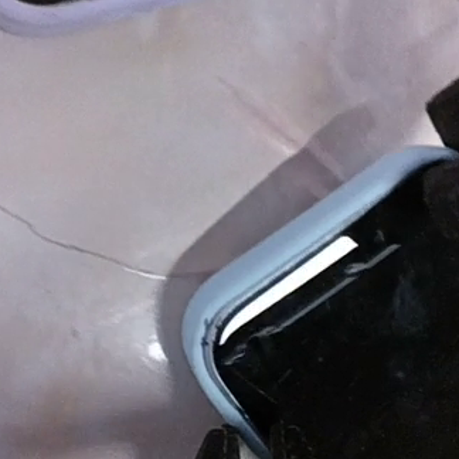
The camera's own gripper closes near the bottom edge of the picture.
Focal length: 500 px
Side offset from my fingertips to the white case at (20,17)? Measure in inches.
1.6 to the left

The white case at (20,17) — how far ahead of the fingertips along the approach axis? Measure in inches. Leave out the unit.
0.8

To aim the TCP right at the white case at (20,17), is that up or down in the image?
up

